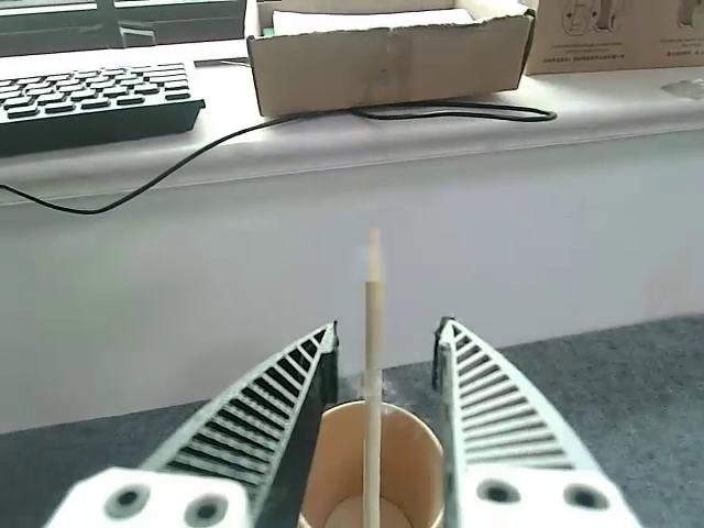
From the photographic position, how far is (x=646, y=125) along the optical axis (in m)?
0.37

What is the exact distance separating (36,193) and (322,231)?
7.44 inches

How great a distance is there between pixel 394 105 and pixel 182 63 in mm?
171

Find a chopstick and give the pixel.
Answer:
(374, 331)

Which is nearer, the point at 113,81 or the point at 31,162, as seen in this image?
the point at 31,162

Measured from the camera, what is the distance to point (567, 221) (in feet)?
1.44

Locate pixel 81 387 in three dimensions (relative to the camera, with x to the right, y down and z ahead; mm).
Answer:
(-233, 107, 430)

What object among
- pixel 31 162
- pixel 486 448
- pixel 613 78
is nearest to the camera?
pixel 486 448

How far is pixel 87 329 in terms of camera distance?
39.5 cm

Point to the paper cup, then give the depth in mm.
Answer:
(409, 463), 274 mm

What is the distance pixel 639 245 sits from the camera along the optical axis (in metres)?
0.48

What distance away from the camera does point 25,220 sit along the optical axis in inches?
12.98

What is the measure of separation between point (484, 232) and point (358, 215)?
0.380 ft

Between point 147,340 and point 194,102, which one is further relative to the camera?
point 147,340

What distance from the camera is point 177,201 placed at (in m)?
0.34

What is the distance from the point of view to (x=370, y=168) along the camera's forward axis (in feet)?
1.19

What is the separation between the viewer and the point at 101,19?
48.2cm

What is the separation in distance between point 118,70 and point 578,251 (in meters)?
0.41

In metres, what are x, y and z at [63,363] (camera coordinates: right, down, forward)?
(-0.237, 0.082, 0.410)
